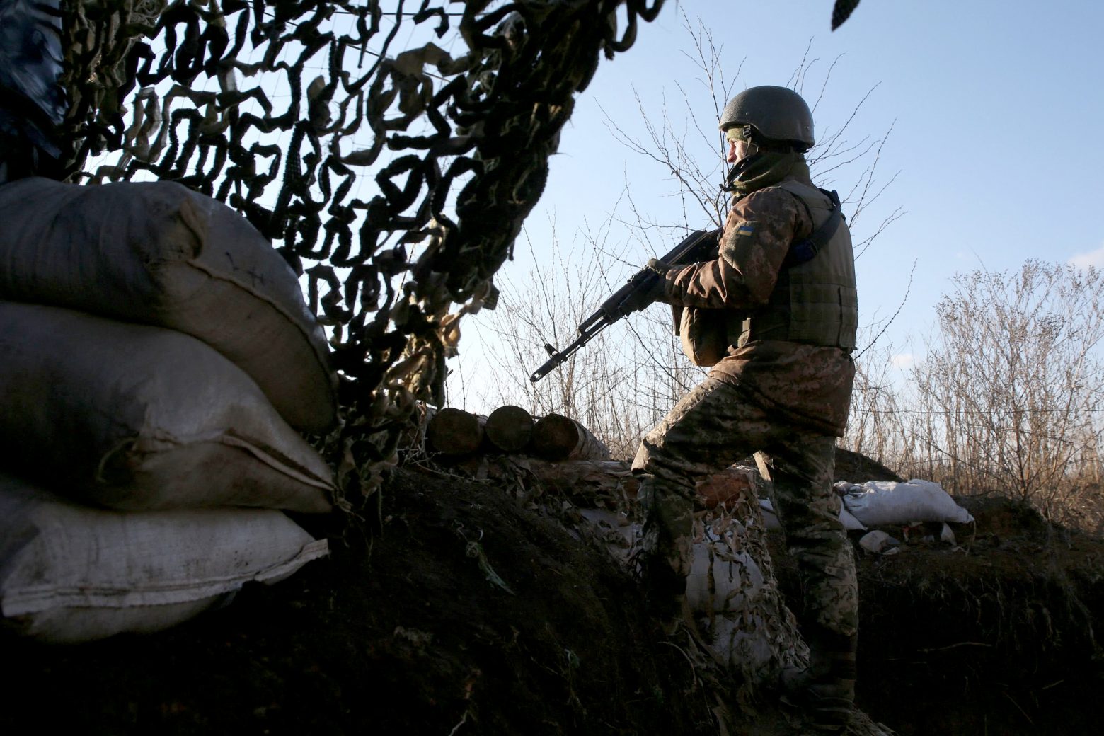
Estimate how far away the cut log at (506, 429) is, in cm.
390.0
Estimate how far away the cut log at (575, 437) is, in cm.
392.6
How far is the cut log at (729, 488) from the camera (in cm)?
389.5
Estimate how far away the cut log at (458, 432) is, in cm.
389.6
